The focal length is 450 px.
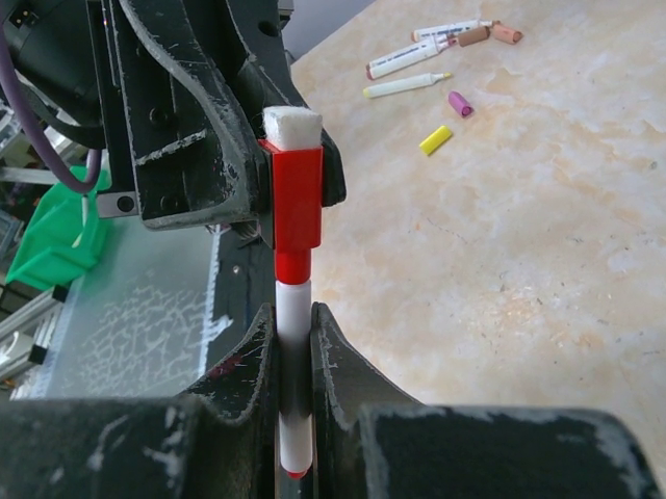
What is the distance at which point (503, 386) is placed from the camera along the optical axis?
0.29 meters

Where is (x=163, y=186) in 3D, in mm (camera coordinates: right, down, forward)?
(-58, -21, 151)

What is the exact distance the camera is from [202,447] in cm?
3.3

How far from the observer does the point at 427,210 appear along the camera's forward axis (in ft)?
1.32

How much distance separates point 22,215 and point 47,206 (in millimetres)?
2958

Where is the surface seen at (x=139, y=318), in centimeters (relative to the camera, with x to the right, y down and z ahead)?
(-25.8, 9.2, 58.7)

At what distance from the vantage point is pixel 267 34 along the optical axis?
0.488ft

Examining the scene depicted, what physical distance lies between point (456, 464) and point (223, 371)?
0.06m

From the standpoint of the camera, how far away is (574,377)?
26.8 centimetres

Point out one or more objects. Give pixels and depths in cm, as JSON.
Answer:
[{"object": "red cap", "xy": [298, 203], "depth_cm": 9.6}, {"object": "pen", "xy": [291, 299], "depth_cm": 10.9}]

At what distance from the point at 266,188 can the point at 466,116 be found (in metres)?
0.38

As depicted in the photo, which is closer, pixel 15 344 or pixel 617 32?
pixel 617 32

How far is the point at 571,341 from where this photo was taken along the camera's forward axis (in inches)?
10.96

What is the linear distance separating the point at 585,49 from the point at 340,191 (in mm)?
389

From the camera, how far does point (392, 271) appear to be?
0.39 metres

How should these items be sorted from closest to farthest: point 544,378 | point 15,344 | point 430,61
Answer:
point 544,378
point 430,61
point 15,344

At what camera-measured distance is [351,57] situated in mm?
620

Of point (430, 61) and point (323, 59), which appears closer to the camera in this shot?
point (430, 61)
